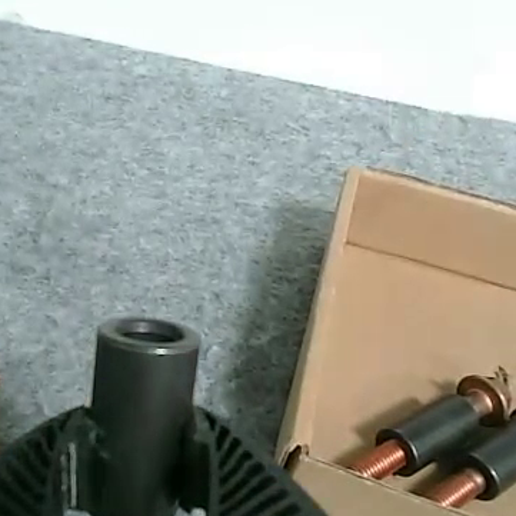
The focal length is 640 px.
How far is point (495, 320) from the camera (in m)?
0.283
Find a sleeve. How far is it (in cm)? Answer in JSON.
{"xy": [142, 418], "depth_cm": 12.2}
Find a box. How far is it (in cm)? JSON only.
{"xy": [468, 233], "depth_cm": 28.7}
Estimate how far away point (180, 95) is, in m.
0.391
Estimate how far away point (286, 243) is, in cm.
30.6
